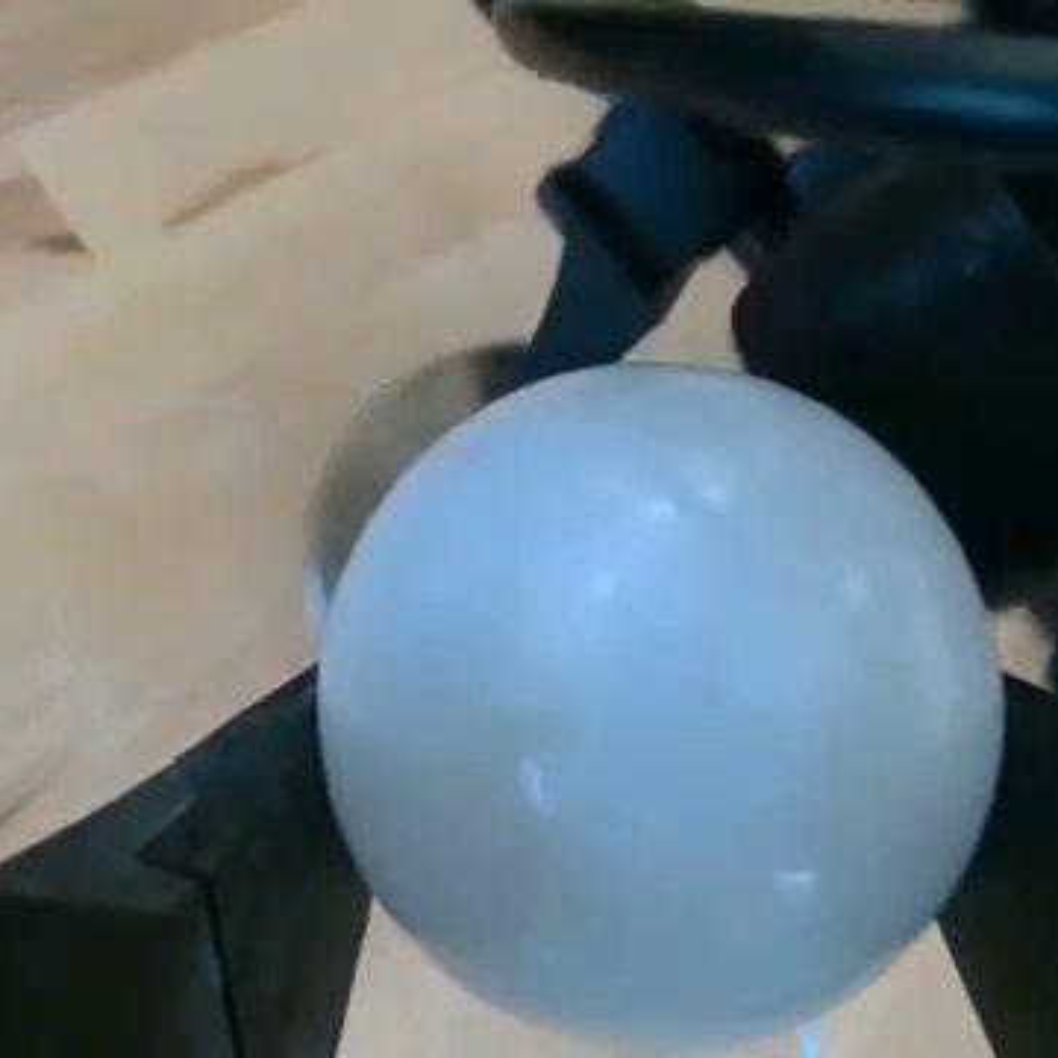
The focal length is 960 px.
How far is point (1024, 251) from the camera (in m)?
0.08
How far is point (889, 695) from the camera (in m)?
0.07
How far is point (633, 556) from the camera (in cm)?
7.3
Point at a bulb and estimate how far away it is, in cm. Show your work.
Location: (665, 680)
Opposite edges: (321, 705), (1000, 705)
Size in pixels = 1000 - 321 = 679 px
Actual size: about 5.6 cm
Distance = focal length * actual size / size in pixels = 960 * 5.6 / 679 = 7.9 cm
